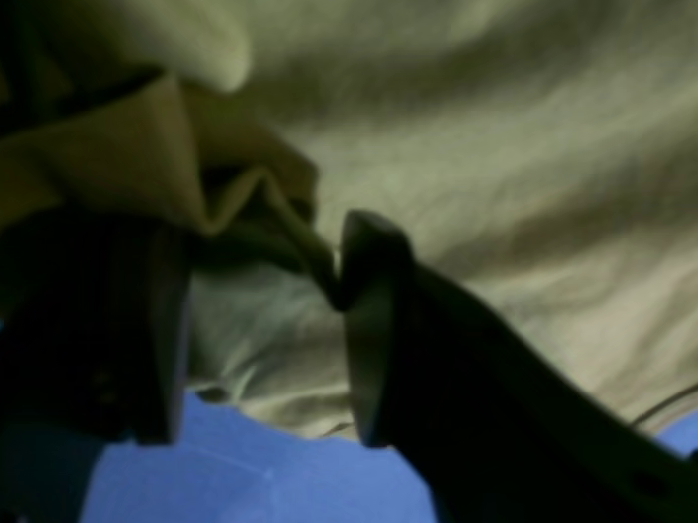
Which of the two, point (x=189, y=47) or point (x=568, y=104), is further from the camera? point (x=568, y=104)
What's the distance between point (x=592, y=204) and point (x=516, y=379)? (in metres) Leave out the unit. 0.082
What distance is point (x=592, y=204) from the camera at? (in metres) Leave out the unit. 0.140
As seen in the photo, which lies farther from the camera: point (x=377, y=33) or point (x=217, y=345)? point (x=217, y=345)
